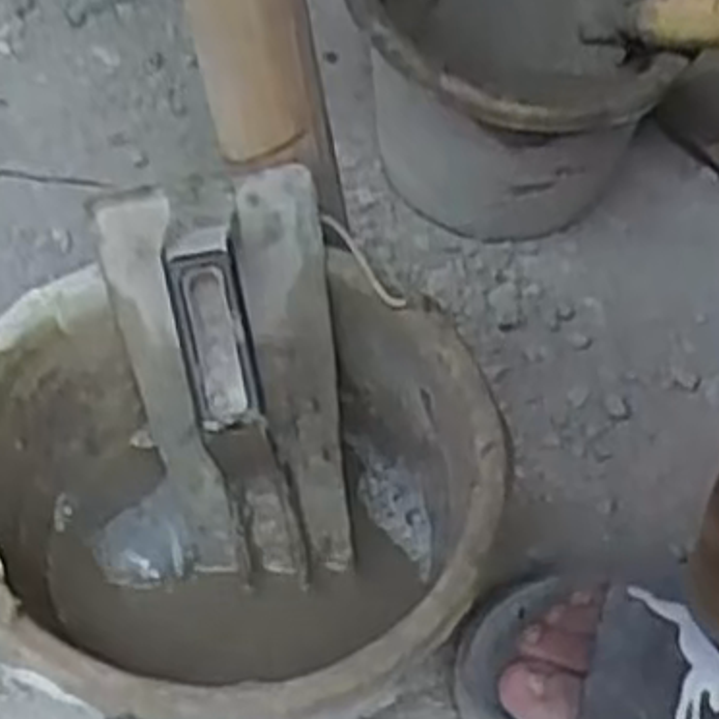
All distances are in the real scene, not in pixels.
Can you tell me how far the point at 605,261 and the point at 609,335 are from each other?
0.245 feet

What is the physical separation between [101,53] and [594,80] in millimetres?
364

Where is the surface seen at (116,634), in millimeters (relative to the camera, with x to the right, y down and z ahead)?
(-111, 126, 615)

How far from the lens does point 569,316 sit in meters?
0.847

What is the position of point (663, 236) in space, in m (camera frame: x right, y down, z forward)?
(0.208, -0.084, 0.905)

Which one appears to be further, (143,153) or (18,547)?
(143,153)

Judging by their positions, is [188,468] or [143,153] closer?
[188,468]

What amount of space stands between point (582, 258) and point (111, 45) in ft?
1.238

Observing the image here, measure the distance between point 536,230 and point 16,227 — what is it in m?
0.331

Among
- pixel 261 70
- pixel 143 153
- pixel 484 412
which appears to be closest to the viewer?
pixel 484 412

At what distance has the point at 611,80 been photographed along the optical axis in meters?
0.842

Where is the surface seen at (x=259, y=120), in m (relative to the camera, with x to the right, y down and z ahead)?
(-0.044, -0.108, 0.627)

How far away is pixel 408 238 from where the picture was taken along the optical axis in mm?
879

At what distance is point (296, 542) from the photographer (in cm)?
63.3

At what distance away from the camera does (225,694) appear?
0.488 meters

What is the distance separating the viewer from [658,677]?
59.6cm

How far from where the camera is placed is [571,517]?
2.416 feet

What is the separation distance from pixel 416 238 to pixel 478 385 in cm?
32.2

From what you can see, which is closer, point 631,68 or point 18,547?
point 18,547

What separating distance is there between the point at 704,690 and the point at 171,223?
320 mm

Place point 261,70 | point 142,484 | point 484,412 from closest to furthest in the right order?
point 484,412 < point 261,70 < point 142,484

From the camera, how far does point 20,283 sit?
879 mm

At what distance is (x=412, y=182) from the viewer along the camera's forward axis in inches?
35.36
